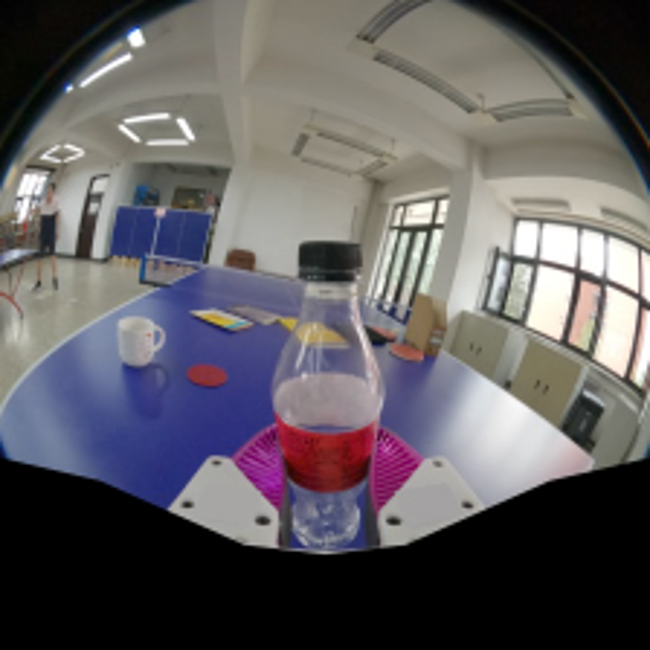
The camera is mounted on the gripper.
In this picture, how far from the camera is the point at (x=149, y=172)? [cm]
About 573.3 cm from the camera.

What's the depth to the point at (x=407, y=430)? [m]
Depth: 0.482 m.

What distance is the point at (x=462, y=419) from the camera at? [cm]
Its depth is about 56.4 cm.

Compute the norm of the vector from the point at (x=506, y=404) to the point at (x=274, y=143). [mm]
Around 6465 mm.

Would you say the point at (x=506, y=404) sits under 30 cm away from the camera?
No.

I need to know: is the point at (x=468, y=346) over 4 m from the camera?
No.

